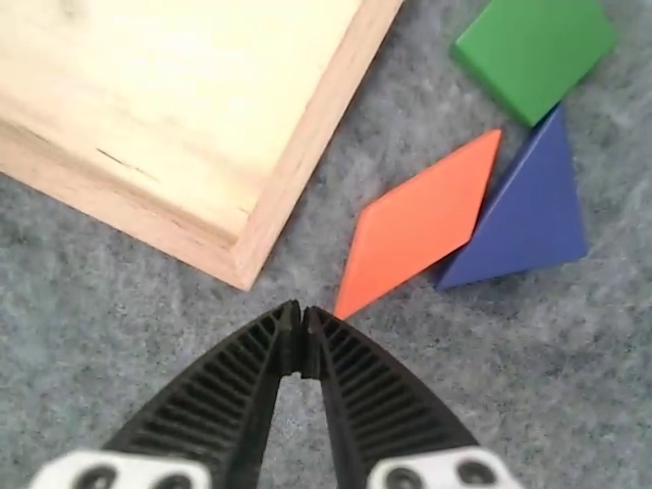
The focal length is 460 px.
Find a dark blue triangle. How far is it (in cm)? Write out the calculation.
Position in the image: (528, 228)
Edges: (495, 194), (585, 253)
Span in the image = √((585 − 495)² + (253 − 194)²) = 108 px
Physical span ≈ 3.5 cm
Distance from the camera = focal length × physical span / span in the image = 460 × 3.5 / 108 = 14.9 cm
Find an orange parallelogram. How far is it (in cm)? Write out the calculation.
Position in the image: (424, 218)
Edges: (395, 187), (440, 259)
Span in the image = √((440 − 395)² + (259 − 187)²) = 85 px
Physical span ≈ 2.7 cm
Distance from the camera = focal length × physical span / span in the image = 460 × 2.7 / 85 = 14.6 cm
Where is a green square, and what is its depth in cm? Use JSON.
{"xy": [528, 50], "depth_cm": 13.7}
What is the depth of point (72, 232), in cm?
14.5
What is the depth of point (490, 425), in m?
0.165
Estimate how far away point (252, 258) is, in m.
0.139
